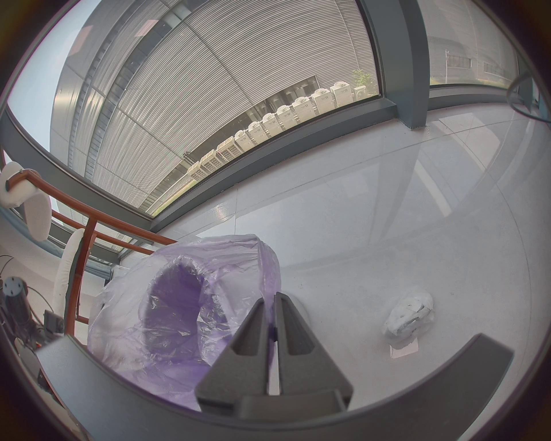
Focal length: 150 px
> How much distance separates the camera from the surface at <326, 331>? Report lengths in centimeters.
24.0 centimeters
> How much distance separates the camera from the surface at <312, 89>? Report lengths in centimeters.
35.7 centimeters
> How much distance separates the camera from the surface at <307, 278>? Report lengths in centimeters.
30.4 centimeters
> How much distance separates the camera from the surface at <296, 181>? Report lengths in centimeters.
42.9 centimeters
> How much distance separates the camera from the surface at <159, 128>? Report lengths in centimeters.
40.6 centimeters
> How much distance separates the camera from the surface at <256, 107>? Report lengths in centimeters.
40.7 centimeters
